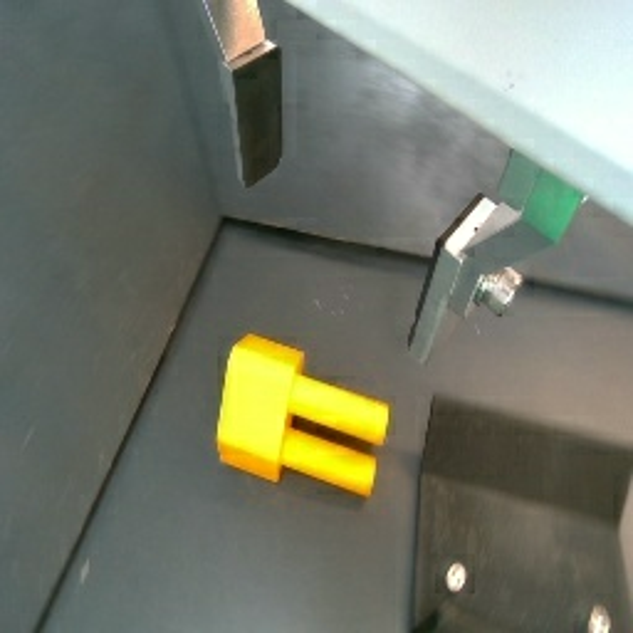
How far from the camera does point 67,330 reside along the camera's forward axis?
10.25 inches

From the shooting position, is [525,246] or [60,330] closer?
[525,246]

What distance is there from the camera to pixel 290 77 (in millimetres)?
350

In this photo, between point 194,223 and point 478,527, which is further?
point 194,223

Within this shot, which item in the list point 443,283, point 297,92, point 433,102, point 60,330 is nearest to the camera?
point 443,283

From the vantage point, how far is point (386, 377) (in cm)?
29.8

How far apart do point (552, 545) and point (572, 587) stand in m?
0.018

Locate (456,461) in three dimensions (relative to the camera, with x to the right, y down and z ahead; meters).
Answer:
(0.095, 0.069, 0.250)

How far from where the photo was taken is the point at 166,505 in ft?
0.846

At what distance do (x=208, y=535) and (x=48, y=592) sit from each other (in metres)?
0.095

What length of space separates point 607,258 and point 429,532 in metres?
0.231

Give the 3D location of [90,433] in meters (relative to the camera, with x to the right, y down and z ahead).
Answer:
(-0.148, 0.058, 0.259)

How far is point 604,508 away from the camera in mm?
235

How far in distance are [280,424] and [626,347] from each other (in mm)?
278

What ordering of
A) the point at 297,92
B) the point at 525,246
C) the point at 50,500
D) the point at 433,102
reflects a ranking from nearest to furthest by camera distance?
1. the point at 525,246
2. the point at 50,500
3. the point at 433,102
4. the point at 297,92

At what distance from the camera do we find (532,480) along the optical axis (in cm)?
24.1

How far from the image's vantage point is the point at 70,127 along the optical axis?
11.18 inches

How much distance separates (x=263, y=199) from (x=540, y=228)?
0.976 feet

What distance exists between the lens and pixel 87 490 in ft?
0.829

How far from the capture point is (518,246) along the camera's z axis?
0.329 ft

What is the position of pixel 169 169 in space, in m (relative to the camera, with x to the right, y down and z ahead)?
(-0.123, -0.099, 0.341)

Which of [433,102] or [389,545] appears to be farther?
[433,102]

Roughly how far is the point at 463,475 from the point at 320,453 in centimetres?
9.4
